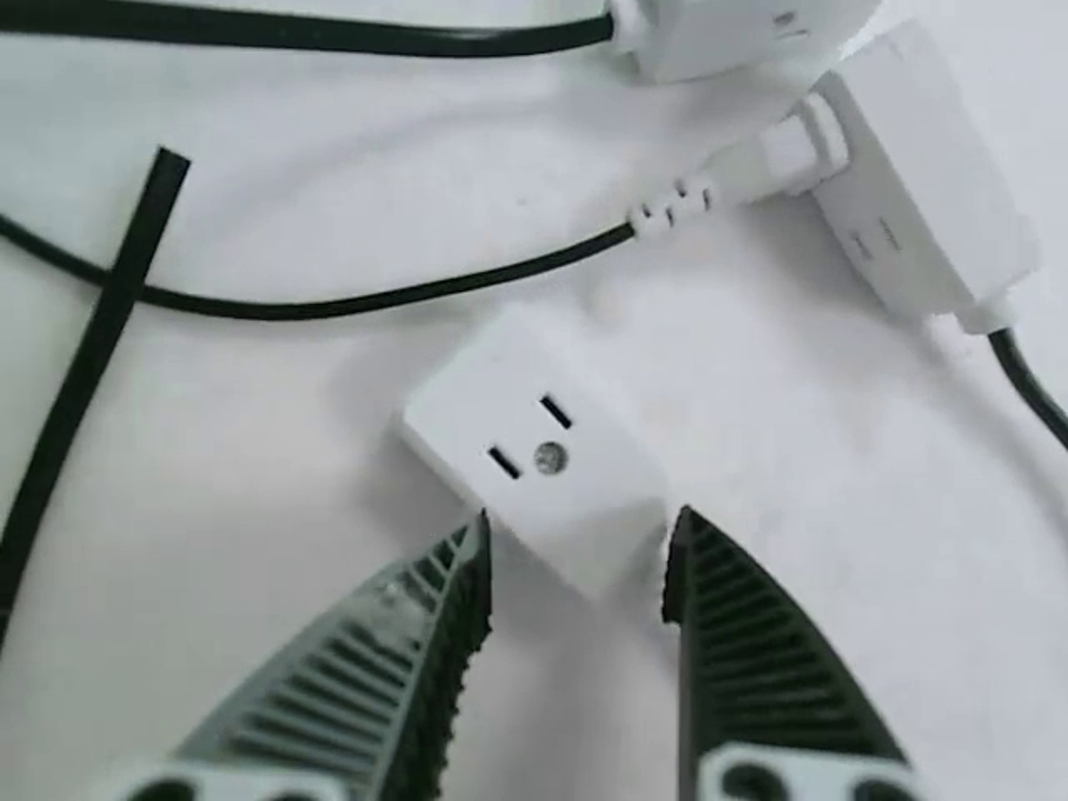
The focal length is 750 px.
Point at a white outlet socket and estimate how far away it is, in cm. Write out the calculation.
Location: (534, 443)
Edge pixels: (449, 362), (639, 559)
Apparent size = √((639 − 449)² + (559 − 362)²) = 274 px
Real size ≈ 5.0 cm
Distance = focal length × real size ÷ apparent size = 750 × 5.0 ÷ 274 = 13.7 cm
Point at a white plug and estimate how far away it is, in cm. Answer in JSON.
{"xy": [785, 151], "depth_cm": 14.7}
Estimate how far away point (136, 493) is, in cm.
14.3
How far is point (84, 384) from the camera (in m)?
0.143
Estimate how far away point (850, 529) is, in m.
0.159
